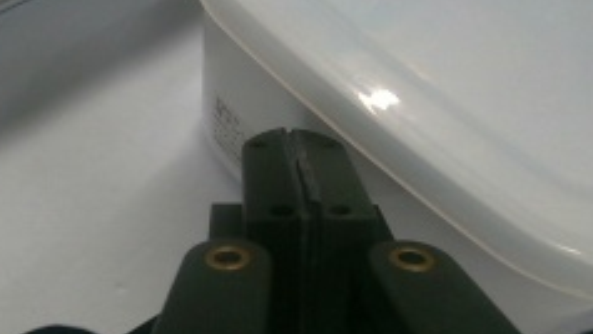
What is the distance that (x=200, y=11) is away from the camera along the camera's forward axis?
0.187 metres

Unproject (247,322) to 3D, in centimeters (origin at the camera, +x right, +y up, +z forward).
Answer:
(-0.6, -1.8, 6.2)

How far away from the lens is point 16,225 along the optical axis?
13.2 centimetres

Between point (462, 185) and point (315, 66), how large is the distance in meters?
0.033

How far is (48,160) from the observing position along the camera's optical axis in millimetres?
144

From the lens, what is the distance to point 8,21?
170 millimetres

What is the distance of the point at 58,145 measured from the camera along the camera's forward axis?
148 millimetres

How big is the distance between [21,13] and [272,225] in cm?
13.8

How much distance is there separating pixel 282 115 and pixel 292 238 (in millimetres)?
40

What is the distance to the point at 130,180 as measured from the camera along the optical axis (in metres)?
0.146

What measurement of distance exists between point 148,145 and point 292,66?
0.068 meters

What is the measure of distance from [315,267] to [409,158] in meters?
0.027

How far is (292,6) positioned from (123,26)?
9.3 centimetres

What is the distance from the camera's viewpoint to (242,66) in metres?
0.119

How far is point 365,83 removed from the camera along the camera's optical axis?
0.099 meters

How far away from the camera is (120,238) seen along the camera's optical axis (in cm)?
13.6

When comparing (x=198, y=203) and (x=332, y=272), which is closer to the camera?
(x=332, y=272)

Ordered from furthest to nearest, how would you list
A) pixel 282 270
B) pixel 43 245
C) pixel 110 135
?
1. pixel 110 135
2. pixel 43 245
3. pixel 282 270

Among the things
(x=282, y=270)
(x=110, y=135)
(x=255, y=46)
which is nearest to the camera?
(x=282, y=270)

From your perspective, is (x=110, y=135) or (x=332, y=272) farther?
(x=110, y=135)

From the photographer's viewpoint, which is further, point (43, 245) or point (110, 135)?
point (110, 135)

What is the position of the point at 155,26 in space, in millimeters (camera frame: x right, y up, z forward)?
(-47, 47, 179)

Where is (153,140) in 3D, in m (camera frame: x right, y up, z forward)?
(-0.042, 0.008, 0.154)
